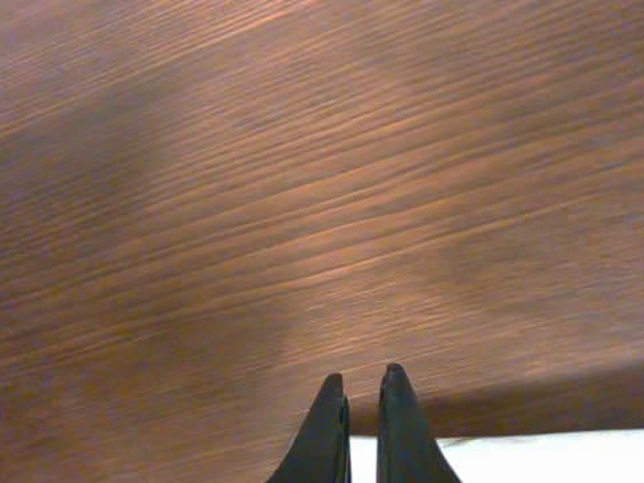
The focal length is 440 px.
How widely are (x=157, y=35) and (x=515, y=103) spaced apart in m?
0.149

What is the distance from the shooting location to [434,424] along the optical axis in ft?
0.432

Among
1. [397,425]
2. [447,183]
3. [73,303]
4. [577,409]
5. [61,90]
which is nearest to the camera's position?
[397,425]

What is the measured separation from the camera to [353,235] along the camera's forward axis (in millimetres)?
150

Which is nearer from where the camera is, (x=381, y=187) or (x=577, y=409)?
(x=577, y=409)

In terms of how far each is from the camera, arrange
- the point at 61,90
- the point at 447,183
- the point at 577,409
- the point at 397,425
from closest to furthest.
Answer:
the point at 397,425 < the point at 577,409 < the point at 447,183 < the point at 61,90

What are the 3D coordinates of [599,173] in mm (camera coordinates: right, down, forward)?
(86, -21, 129)

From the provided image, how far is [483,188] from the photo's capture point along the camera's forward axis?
139 mm

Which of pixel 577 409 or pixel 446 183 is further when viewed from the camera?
pixel 446 183

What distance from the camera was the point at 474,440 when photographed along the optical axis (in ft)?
0.417

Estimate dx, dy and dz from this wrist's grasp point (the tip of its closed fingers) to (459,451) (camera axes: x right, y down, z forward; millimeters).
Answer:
(35, 29, 32)

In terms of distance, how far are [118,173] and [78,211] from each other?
0.023 meters

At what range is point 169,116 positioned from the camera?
0.181 metres

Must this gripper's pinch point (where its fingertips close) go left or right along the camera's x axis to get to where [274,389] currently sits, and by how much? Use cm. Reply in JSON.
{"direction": "left", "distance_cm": 2.2}

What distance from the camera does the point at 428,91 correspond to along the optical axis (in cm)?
15.0

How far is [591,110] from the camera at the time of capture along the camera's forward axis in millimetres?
133

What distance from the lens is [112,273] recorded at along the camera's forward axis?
17.7 cm

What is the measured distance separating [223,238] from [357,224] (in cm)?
5.1

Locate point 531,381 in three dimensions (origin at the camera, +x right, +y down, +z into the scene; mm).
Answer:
(63, 42, 125)

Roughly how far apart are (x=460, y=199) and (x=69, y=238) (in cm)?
15.6

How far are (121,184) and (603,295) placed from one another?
179 mm

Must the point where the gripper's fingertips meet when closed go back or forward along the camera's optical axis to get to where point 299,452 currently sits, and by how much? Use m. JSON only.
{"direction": "back", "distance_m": 0.032}

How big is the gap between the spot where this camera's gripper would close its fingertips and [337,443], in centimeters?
3.0

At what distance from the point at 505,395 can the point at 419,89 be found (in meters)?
0.105

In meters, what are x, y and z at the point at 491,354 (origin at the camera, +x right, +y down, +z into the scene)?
(0.052, 0.035, 0.130)

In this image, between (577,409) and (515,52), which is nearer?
(577,409)

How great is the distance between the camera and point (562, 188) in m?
0.131
